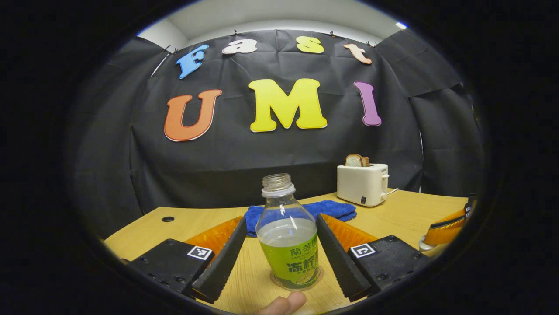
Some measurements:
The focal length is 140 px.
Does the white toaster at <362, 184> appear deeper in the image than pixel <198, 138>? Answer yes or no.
No
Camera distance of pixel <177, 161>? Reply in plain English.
Its depth is about 47.4 centimetres.
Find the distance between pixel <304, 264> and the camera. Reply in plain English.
About 10.8 centimetres from the camera.
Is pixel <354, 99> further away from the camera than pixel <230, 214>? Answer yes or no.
Yes
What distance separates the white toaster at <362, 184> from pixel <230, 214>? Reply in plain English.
Looks like 48.2 centimetres.
